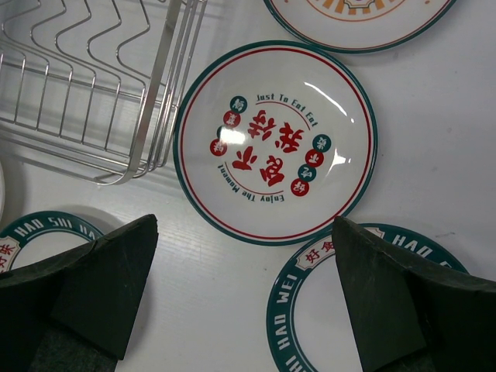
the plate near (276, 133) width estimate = 20.0 cm
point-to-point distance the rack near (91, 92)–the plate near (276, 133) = 22.0 cm
